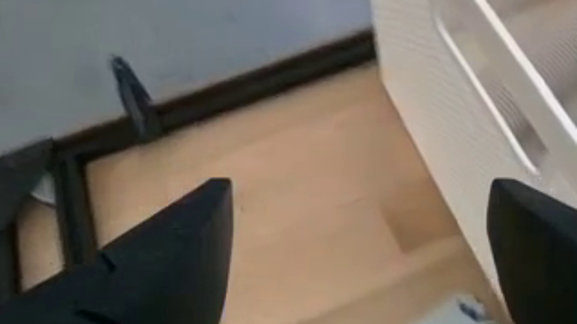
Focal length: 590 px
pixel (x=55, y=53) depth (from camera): 156.0 cm
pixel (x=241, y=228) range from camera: 40.9 cm
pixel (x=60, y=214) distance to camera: 41.0 cm
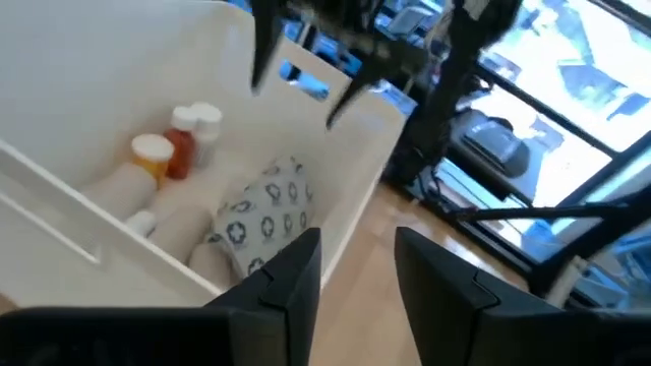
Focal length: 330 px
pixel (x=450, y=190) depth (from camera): 85.3 cm
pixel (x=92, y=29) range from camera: 33.3 cm
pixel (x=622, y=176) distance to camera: 284.3 cm
